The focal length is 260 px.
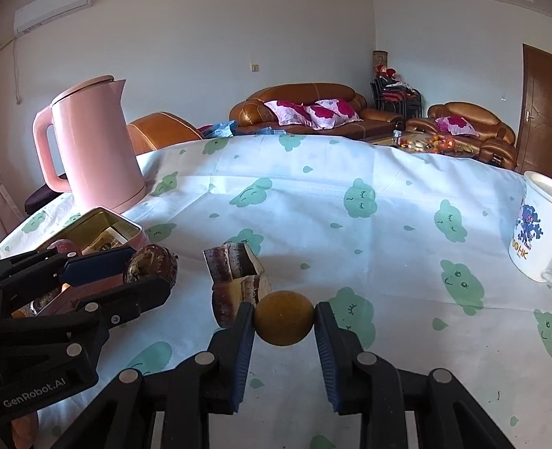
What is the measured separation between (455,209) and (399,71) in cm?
443.1

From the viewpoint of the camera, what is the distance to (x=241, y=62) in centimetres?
242.0

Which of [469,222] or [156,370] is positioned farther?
[469,222]

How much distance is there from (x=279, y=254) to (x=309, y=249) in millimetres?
29

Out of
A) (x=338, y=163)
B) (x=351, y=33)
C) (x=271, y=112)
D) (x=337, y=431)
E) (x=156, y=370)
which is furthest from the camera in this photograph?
(x=351, y=33)

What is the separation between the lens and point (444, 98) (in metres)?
2.977

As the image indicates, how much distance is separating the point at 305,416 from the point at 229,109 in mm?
2869

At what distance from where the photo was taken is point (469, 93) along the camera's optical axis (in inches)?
102.10

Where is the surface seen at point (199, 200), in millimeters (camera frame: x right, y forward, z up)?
(-111, 360, 35)

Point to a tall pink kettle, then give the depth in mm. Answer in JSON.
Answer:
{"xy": [92, 144], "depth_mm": 304}

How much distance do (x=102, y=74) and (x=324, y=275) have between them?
2579 millimetres

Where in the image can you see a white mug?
(546, 235)

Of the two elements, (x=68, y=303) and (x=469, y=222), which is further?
(x=469, y=222)

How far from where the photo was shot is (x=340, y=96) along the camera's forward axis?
3.025m

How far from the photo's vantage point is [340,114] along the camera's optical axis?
2.659 m

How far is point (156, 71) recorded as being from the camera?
6.357 feet

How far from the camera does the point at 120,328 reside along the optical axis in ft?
0.573

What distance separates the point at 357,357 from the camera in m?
0.074

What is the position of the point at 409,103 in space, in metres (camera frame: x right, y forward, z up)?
(1.983, 3.181, 1.865)

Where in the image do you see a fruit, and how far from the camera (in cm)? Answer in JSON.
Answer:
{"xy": [285, 318], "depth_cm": 10.5}
